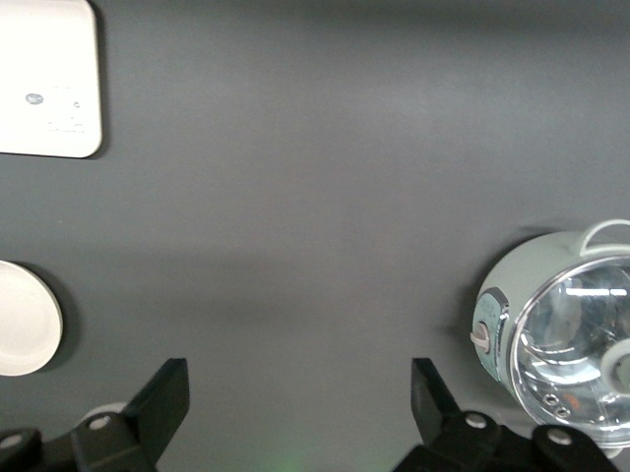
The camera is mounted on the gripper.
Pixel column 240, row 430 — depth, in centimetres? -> approximately 65.0 cm
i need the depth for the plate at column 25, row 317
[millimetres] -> approximately 627 mm
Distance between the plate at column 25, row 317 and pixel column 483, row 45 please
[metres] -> approximately 0.815 m
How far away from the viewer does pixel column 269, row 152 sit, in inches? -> approximately 21.6 in
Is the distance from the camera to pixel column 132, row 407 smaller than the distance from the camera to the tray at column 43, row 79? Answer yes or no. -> yes
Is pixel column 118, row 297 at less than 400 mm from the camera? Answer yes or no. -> no
